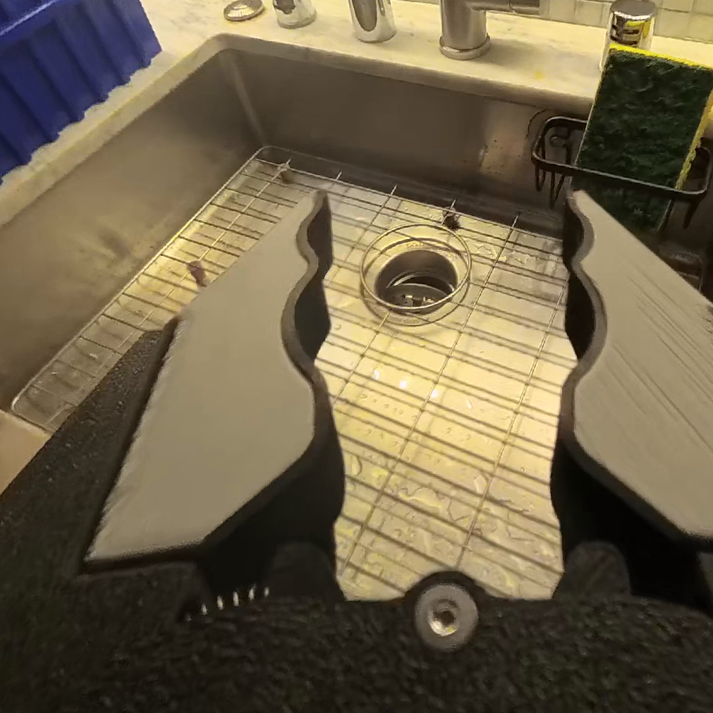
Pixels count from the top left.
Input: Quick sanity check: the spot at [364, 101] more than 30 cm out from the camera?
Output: Yep.
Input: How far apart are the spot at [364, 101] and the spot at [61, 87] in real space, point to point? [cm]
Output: 28.2 cm.
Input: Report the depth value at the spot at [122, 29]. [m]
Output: 0.557 m.
